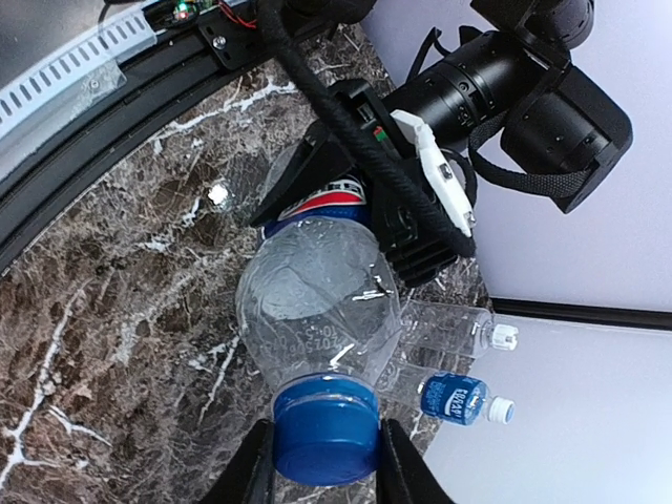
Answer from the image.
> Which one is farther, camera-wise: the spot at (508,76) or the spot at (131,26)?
That would be the spot at (131,26).
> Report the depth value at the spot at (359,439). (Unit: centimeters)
It's about 8.2 cm away.
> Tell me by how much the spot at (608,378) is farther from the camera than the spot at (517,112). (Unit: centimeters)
36.3 cm behind.
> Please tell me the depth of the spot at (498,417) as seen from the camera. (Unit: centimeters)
It's roughly 36.1 cm from the lens.
